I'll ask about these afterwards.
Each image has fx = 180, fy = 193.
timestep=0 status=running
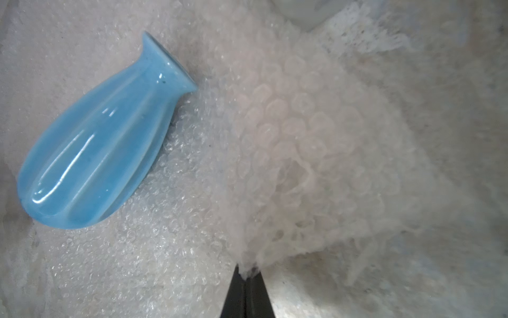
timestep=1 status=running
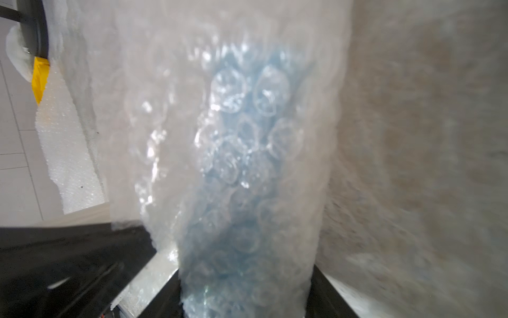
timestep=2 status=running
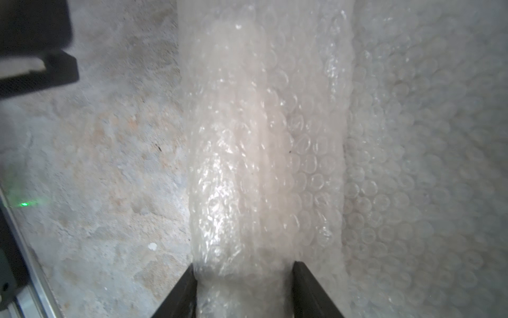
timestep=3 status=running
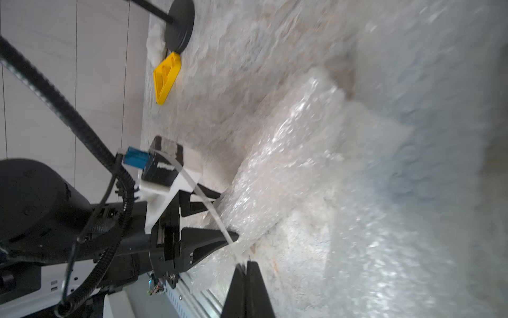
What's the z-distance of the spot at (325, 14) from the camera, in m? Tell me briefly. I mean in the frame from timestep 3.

I'd estimate 0.214 metres.

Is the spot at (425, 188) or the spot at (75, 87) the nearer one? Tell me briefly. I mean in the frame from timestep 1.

Looks like the spot at (425, 188).

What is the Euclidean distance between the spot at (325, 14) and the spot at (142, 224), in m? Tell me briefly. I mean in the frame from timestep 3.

approx 0.319 metres

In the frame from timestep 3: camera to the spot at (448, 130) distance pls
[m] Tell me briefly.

It's roughly 0.148 metres from the lens.

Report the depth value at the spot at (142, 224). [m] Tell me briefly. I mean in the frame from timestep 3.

It's about 0.210 metres away.

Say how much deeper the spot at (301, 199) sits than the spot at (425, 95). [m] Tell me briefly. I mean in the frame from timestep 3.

The spot at (301, 199) sits 0.072 metres further back.

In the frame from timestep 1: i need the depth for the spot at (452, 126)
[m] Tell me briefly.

0.063 metres or so.

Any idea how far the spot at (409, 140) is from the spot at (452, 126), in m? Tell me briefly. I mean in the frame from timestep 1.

I'd say 0.012 metres.

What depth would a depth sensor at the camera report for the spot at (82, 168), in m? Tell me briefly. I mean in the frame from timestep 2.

About 0.188 metres.

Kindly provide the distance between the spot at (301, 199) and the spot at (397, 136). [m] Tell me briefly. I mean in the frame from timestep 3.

Approximately 0.116 metres.

